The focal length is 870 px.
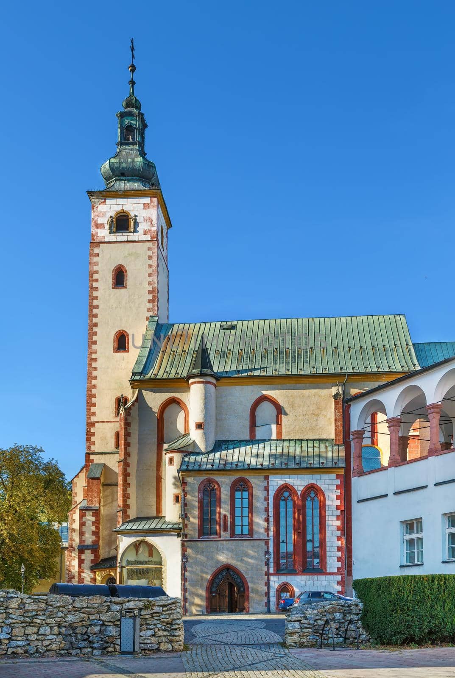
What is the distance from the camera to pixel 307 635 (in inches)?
957

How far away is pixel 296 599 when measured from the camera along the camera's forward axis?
33531 mm

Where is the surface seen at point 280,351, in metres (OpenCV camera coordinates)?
(3.00, 0.71, 49.81)

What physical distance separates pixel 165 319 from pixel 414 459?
1053 inches

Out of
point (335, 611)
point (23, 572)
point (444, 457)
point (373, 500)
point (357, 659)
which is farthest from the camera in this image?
point (23, 572)

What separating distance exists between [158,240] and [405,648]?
3644 centimetres

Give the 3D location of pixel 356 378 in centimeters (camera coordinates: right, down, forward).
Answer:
(701, 216, 4753)

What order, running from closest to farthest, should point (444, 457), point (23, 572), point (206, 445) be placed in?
point (444, 457), point (206, 445), point (23, 572)

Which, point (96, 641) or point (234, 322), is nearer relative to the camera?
point (96, 641)

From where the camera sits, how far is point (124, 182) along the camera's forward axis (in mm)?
55938

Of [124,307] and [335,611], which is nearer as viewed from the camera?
[335,611]

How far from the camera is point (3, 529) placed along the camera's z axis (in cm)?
5534

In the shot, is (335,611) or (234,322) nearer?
(335,611)

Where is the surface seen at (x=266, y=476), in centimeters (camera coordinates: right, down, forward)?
(197, 686, 4359)

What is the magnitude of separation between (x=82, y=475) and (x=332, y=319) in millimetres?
17298

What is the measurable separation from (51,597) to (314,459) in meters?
23.5

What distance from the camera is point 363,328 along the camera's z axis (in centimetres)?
5088

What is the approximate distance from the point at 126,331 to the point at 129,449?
27.4 ft

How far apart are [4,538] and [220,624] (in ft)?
88.0

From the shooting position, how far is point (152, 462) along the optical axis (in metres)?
47.6

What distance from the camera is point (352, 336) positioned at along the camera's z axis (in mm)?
50344

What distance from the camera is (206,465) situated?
4419 centimetres

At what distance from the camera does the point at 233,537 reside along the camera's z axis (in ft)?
140
